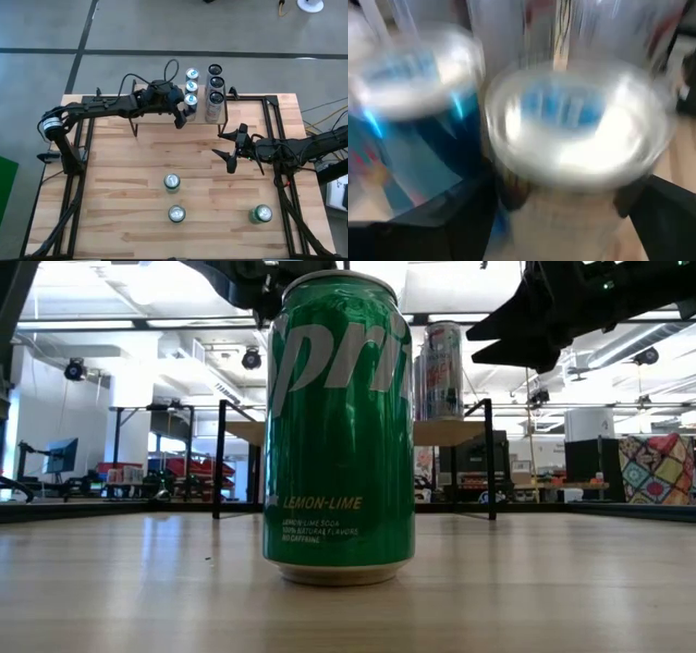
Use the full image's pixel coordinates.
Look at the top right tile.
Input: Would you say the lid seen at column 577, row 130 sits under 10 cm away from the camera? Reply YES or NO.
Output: YES
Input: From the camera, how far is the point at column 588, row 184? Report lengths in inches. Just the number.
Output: 2.7
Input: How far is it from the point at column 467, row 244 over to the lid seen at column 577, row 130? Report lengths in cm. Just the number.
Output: 5.1
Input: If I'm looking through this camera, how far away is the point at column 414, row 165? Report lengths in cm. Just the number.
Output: 9.0
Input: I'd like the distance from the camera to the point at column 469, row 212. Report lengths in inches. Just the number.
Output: 2.8
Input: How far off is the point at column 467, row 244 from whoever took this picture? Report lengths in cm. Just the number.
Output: 7.1
